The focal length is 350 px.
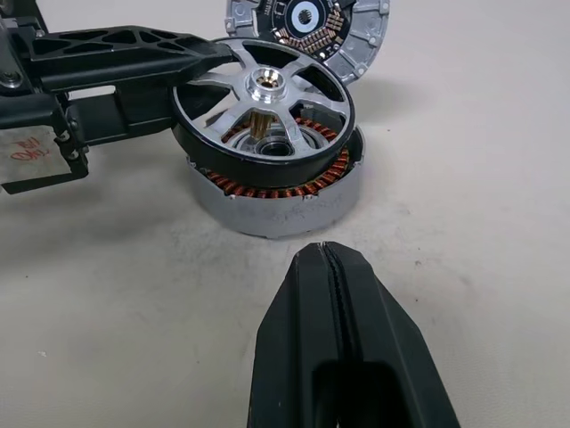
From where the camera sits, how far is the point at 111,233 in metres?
0.178

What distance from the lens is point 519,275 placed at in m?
0.153

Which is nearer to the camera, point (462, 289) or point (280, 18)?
point (462, 289)

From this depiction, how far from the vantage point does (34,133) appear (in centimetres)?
11.0

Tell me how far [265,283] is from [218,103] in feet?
0.279

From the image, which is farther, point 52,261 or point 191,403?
point 52,261

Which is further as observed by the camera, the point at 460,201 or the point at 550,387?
the point at 460,201

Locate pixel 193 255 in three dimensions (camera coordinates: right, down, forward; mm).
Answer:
(-42, 19, 167)

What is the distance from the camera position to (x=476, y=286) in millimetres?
150

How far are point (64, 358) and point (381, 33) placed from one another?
0.213 metres

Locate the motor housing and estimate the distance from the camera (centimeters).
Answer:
(275,200), 14.7 centimeters

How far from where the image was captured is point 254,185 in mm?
151

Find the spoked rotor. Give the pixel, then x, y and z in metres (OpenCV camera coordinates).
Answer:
(266, 97), at (-0.006, -0.051, 0.152)

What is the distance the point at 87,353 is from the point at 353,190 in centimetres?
13.4

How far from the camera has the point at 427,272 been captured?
156 millimetres

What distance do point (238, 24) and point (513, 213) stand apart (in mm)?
182

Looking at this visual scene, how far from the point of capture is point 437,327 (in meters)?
0.137

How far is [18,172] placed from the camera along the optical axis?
120 mm

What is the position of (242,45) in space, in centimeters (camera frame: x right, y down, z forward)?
(-1.9, -8.4, 17.3)
